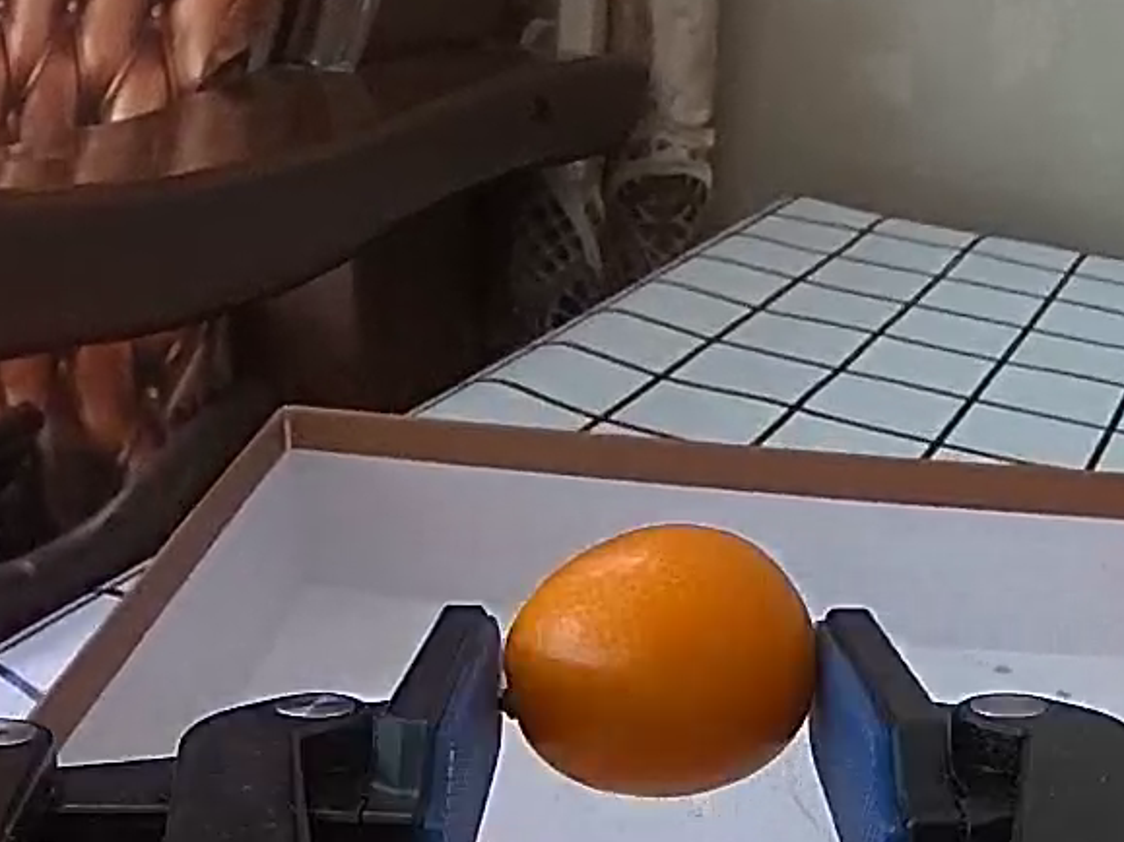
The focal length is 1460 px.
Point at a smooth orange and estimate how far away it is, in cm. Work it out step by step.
Pixel: (664, 648)
Edge pixels: (660, 526), (660, 794)
Apparent size = 794 - 526 = 268 px
True size: about 2.7 cm
Distance from the camera = focal length * true size / apparent size = 1460 * 2.7 / 268 = 14.7 cm
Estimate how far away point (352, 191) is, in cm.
48.4
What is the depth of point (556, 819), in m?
0.258
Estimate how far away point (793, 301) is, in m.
0.547
